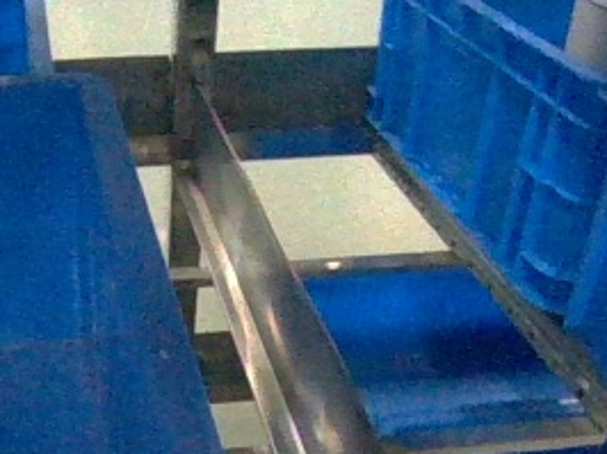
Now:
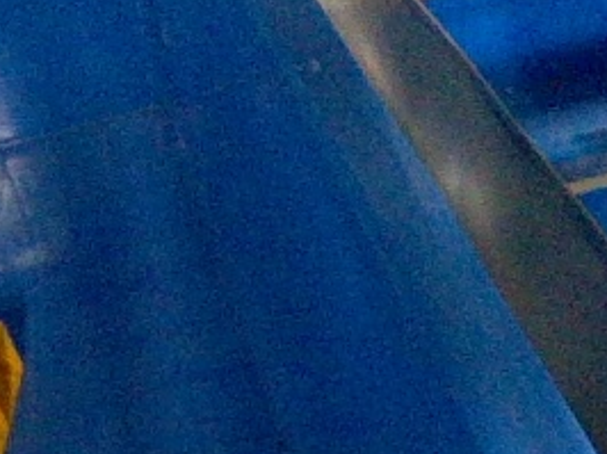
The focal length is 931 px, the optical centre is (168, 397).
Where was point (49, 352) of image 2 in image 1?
out of view
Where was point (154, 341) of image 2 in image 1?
out of view
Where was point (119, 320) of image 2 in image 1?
out of view
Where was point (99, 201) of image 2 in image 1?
[16, 412]
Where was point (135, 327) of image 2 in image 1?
out of view
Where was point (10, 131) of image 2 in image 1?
out of view
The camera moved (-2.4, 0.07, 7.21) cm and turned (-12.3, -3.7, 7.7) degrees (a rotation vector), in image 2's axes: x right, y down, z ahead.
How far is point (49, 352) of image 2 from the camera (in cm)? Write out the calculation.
Same point in image 1: out of view, so can't triangulate
Depth by eye ≈ 40.3 cm
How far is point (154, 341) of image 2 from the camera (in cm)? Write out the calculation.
Same point in image 1: out of view, so can't triangulate
Depth by eye ≈ 39.8 cm
